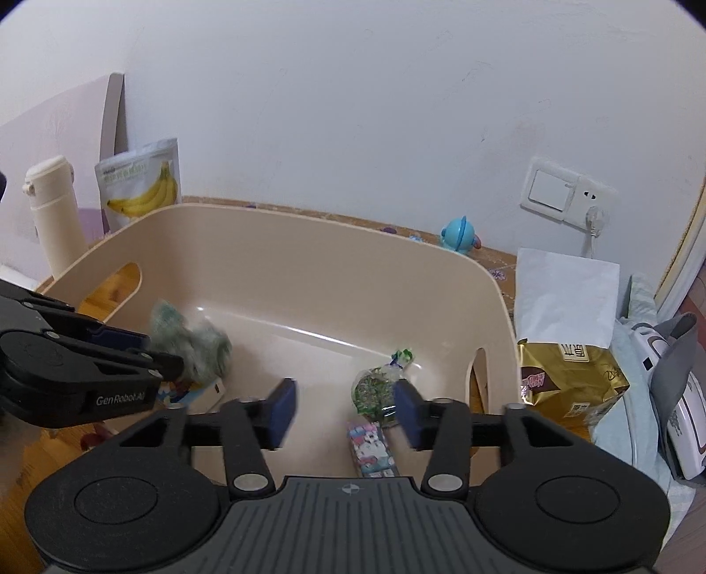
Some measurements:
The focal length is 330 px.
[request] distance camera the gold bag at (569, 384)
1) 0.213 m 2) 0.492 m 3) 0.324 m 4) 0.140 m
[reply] 1
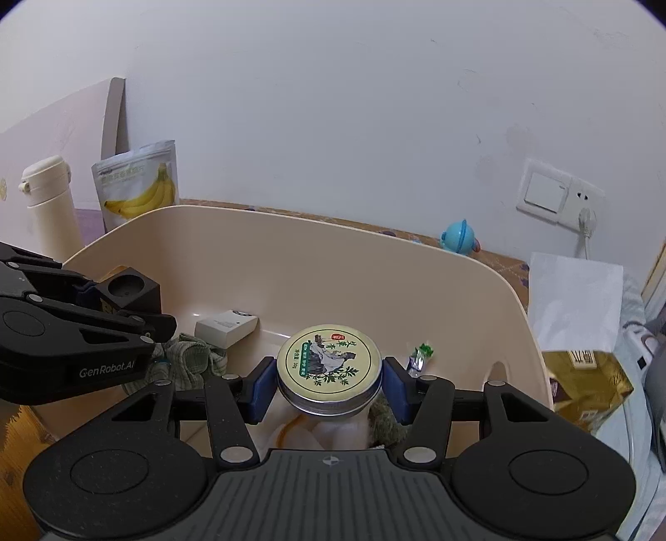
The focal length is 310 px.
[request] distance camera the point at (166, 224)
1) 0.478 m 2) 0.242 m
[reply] 2
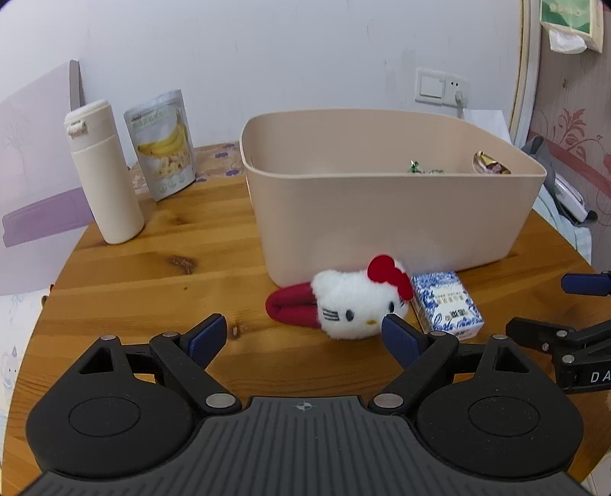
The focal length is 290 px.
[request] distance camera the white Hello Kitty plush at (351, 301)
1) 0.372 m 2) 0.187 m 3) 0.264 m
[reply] 2
